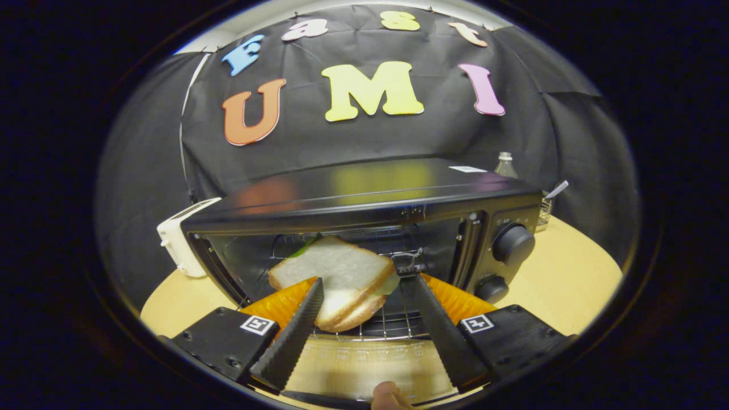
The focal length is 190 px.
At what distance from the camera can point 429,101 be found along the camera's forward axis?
1.638ft

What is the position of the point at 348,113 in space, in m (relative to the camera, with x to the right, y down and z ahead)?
(-0.064, -0.365, 0.515)

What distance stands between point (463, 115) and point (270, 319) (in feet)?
2.404

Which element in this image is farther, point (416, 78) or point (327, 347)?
point (416, 78)

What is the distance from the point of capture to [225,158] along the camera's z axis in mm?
531

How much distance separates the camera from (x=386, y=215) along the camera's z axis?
10.5cm

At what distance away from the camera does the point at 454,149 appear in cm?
54.2

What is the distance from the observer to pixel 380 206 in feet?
0.341

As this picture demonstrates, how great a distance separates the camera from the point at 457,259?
0.136 metres

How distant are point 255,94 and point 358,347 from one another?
894mm

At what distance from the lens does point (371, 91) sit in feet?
1.624

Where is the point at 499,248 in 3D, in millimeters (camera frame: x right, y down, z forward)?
(105, 33, 121)

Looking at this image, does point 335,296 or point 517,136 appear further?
point 517,136

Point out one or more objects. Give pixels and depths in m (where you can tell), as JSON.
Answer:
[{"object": "rack", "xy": [393, 324]}, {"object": "open toaster oven", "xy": [364, 199], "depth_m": 0.115}]

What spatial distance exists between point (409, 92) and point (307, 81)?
1.193 feet

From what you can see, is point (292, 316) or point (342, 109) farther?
point (342, 109)

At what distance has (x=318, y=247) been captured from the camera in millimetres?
209

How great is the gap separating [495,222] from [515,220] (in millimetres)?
26
